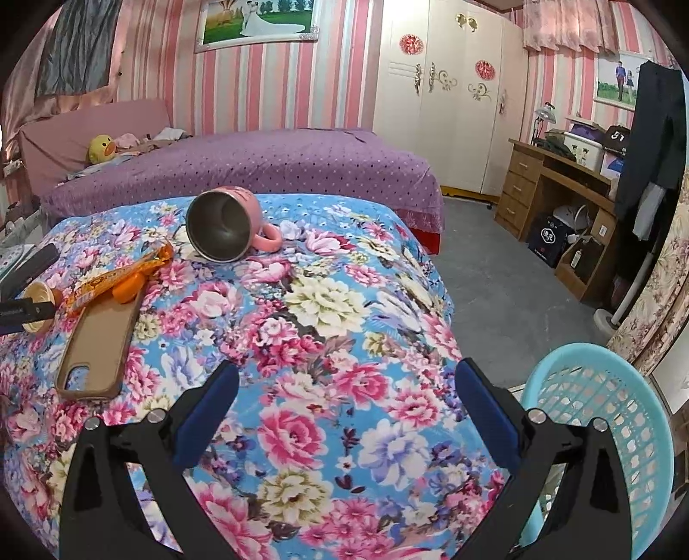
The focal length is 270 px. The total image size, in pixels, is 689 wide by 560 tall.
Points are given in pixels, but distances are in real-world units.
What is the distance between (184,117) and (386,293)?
319.5cm

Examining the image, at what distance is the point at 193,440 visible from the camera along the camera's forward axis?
0.06m

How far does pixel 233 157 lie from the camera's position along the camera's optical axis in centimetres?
87.0

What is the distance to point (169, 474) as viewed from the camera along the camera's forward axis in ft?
0.13

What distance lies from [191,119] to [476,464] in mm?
3296

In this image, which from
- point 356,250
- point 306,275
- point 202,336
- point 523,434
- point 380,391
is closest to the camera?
point 523,434

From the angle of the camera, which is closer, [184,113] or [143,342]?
[143,342]

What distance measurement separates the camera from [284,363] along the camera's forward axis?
0.17 m

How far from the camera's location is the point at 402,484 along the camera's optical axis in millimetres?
104

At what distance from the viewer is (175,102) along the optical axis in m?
1.97

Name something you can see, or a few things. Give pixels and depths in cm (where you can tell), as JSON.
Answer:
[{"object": "cup", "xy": [40, 289]}, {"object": "brown phone case", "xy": [99, 345]}, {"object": "purple bed", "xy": [259, 167], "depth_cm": 83.9}, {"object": "turquoise plastic basket", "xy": [652, 459]}, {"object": "pink mug", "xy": [228, 223], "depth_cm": 27.1}]

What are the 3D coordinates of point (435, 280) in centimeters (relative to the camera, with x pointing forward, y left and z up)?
(36.6, -12.9, 0.4)

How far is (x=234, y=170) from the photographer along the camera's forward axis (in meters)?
0.83

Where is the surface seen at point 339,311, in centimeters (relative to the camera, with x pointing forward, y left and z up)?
(20.5, 0.4, -2.2)

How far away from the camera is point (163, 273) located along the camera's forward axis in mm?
233

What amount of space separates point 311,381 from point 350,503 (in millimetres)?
80

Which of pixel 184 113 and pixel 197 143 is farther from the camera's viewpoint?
pixel 184 113

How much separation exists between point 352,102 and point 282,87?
2.460 feet
